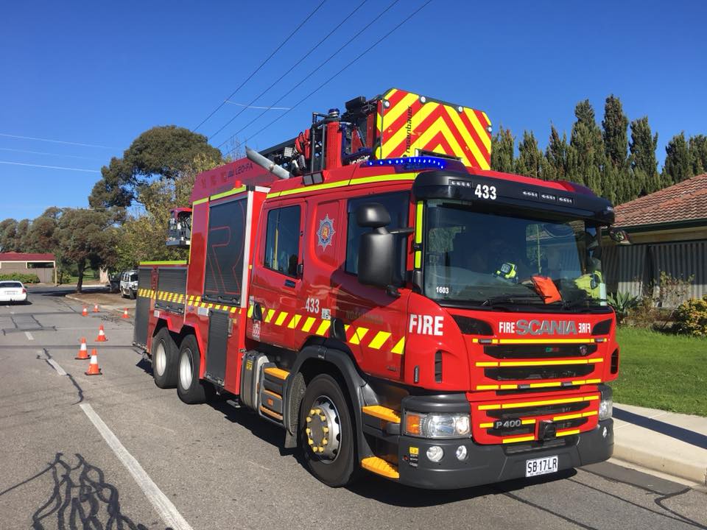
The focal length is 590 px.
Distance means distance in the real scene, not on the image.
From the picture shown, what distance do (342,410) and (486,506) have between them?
1.41m

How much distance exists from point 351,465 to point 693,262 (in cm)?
1240

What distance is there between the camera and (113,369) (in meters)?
11.6

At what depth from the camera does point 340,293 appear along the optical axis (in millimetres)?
5133

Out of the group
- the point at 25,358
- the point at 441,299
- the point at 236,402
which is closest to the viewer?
the point at 441,299

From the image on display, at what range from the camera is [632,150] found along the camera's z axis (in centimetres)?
2778

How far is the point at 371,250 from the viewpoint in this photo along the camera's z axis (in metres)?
4.35

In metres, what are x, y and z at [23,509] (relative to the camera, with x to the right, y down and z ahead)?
(-2.59, 1.92, 4.61)

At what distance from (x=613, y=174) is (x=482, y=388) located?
20.8 metres

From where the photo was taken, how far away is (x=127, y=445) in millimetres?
6355

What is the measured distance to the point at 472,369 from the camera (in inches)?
166

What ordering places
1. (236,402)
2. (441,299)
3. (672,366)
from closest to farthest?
1. (441,299)
2. (236,402)
3. (672,366)

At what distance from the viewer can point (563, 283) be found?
193 inches

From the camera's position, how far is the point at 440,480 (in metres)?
4.12

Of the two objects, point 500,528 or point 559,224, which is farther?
point 559,224

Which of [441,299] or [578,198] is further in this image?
[578,198]

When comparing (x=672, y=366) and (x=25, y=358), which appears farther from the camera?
(x=25, y=358)

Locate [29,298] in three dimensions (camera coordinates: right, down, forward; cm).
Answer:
(-2278, 236, 4131)

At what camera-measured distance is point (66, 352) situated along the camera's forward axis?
553 inches

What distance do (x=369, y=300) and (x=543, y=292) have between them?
1387mm

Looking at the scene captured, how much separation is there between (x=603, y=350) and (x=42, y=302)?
124ft

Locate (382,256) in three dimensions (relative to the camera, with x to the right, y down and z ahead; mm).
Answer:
(215, -63, 4344)

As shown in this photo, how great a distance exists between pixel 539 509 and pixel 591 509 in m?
0.44
